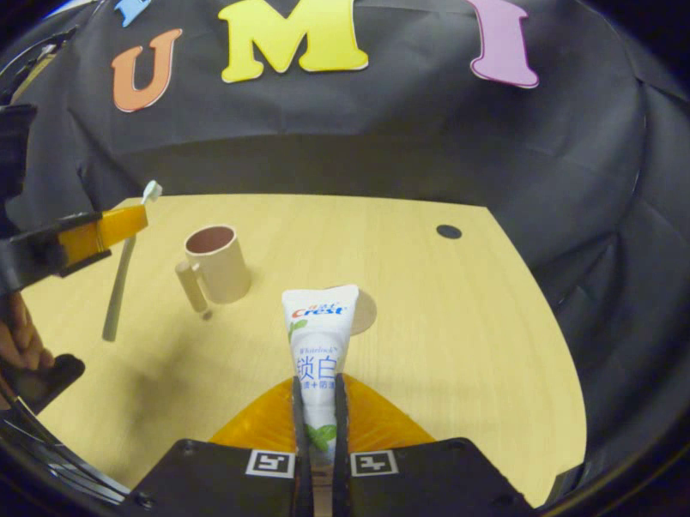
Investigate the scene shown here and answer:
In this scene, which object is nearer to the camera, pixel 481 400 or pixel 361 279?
pixel 481 400

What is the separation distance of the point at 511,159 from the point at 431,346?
50.7 cm

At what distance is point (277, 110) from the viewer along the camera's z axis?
0.527 meters

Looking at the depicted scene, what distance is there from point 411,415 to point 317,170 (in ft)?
1.886

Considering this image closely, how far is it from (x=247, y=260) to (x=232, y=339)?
0.557ft

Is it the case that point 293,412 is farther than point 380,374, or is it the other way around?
point 380,374

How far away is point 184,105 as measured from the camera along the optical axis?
0.505 meters

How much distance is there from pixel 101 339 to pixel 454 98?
800 mm

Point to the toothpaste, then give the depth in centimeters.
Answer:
(319,346), 14.4 centimeters

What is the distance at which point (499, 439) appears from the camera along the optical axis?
0.636ft

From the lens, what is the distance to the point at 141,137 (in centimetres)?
53.4

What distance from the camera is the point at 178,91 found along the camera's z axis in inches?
18.73

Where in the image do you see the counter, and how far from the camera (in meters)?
(477, 346), 0.301 meters

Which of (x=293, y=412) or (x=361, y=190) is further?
(x=361, y=190)

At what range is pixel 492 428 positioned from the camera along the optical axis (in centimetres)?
20.7

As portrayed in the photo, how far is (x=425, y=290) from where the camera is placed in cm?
38.3

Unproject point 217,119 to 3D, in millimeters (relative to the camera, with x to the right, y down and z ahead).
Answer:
(-303, -387, 539)

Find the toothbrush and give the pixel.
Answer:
(124, 280)

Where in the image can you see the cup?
[218,262]

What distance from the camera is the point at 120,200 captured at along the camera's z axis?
66.5cm

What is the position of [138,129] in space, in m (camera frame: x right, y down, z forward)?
(-0.559, -0.412, 0.517)
